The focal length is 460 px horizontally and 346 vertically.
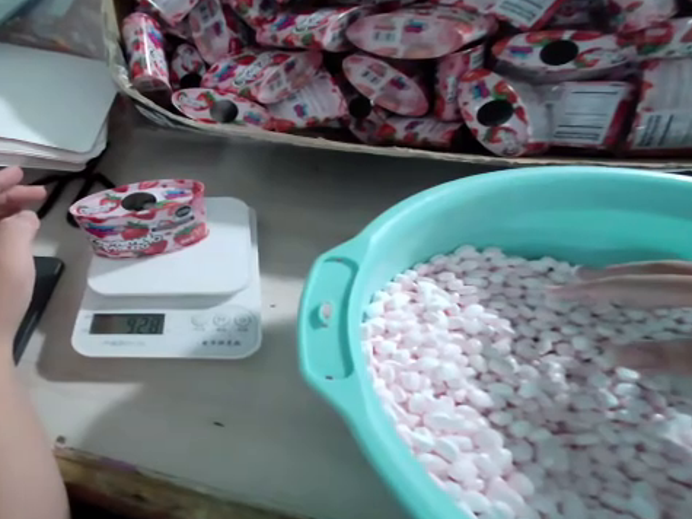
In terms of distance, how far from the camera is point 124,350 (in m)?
0.28

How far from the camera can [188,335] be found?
300 mm

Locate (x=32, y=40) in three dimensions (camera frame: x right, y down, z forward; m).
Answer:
(-0.319, -0.308, 0.410)

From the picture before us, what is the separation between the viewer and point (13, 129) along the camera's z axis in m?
0.32

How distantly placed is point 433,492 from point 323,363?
73 mm

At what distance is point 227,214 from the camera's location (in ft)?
1.20

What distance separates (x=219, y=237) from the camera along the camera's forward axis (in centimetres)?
35.1

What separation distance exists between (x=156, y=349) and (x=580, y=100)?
415 millimetres

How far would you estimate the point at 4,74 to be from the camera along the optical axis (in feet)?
1.16

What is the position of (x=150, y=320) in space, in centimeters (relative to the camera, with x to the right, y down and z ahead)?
(-13.5, 5.8, 30.2)

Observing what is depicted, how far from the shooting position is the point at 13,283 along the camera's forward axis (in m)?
0.21

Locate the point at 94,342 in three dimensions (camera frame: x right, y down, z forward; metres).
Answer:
(-0.169, 0.077, 0.283)

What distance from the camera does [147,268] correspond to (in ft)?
1.05

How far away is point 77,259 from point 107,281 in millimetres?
74

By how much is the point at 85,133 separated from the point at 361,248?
0.28 metres

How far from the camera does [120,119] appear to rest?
44.3cm
